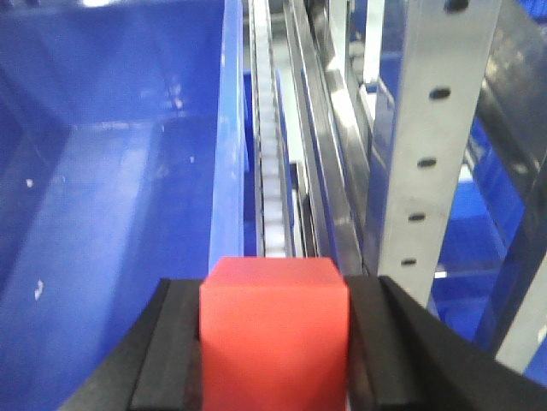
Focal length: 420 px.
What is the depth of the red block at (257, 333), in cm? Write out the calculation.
Physical size ~ 3.2 cm
Opposite edges: (199, 333), (349, 333)
Apparent size = 349 - 199 = 150 px
Depth = focal length * physical size / apparent size = 420 * 3.2 / 150 = 9.0 cm
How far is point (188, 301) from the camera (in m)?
0.096
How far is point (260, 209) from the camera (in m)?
0.494
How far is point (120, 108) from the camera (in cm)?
59.5
